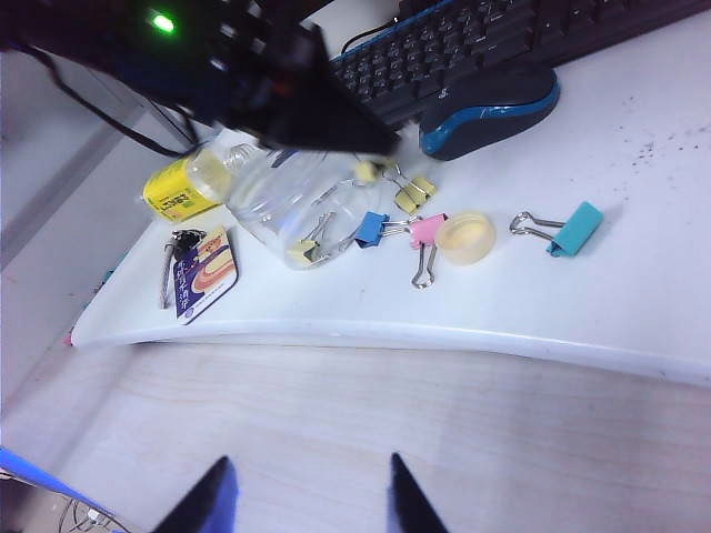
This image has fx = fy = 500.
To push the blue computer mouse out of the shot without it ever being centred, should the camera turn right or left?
Left.
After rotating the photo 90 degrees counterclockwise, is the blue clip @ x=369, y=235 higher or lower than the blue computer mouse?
Lower.
